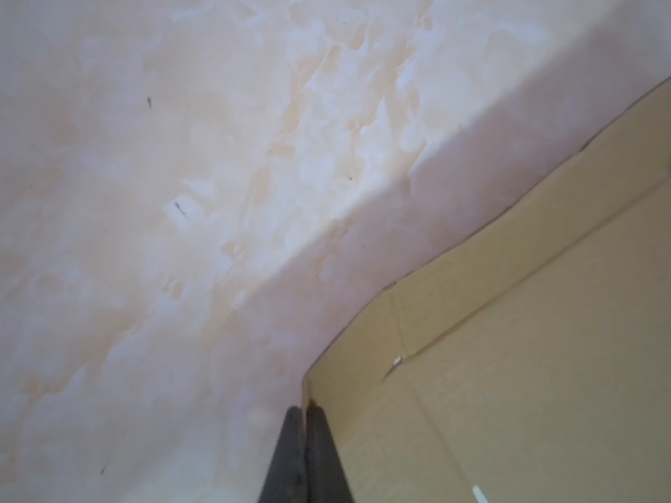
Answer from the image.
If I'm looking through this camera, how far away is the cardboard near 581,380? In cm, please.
13.8 cm
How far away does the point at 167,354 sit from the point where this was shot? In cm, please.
10.9 cm
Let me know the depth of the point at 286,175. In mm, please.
124 mm
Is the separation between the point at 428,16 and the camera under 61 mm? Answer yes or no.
No
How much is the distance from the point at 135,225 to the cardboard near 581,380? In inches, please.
7.7 in
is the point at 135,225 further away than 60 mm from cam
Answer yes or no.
Yes
